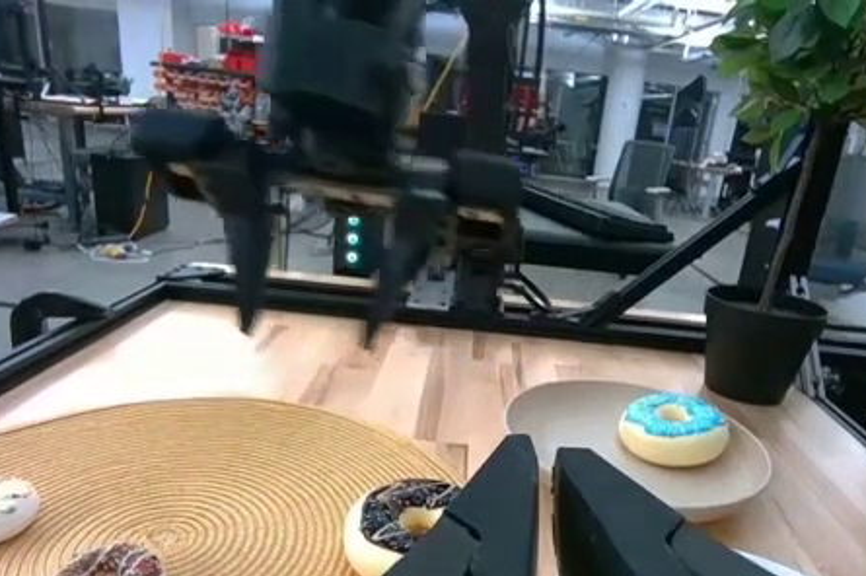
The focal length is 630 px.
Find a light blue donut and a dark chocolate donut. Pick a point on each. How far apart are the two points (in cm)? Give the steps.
Light blue donut: pixel (707, 419), depth ~ 50.4 cm
Dark chocolate donut: pixel (403, 495), depth ~ 36.6 cm
Offset in the image plane ~ 22.5 cm
Depth offset = 50.4 - 36.6 = 13.8 cm
Straight-line distance = sqrt(offset in the image plane**2 + depth offset**2) = sqrt(22.5**2 + 13.8**2) = 26.4 cm
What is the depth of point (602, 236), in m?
1.135
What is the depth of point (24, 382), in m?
0.573
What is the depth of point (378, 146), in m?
0.295
